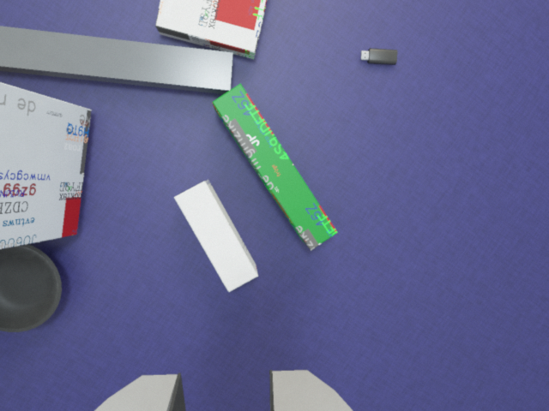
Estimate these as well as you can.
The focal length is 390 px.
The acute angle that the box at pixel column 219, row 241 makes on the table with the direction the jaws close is 63 degrees.
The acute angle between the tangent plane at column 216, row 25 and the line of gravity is 90 degrees.
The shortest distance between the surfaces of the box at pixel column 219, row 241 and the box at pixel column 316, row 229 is 4.0 cm.
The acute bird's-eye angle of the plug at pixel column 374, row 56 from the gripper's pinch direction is 2 degrees.
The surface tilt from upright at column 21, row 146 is 15 degrees.
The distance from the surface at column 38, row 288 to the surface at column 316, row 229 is 25.3 cm.
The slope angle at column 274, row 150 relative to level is 0 degrees.
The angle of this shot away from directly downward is 8 degrees.
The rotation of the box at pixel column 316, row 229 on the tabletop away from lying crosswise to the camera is 56 degrees.
